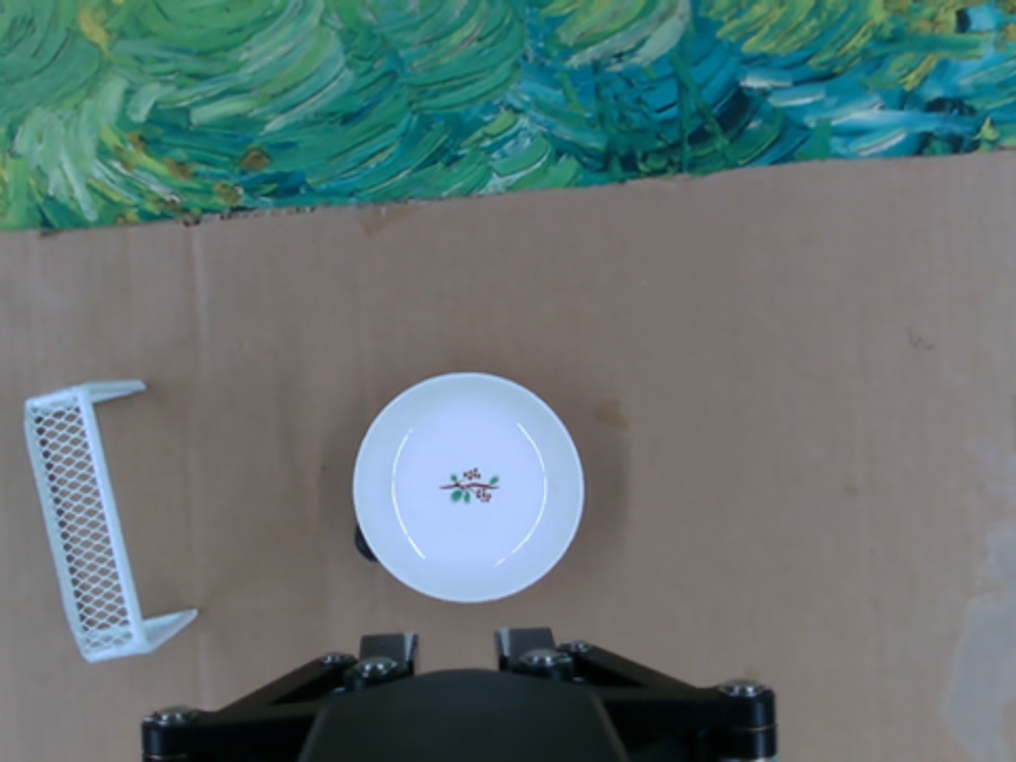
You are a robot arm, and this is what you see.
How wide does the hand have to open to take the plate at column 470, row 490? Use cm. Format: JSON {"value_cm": 10.3}
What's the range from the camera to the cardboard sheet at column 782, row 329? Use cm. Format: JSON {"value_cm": 43.1}
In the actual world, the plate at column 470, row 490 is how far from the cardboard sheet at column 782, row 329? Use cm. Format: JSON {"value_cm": 15.8}
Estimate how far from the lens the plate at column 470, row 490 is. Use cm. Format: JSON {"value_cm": 43.5}
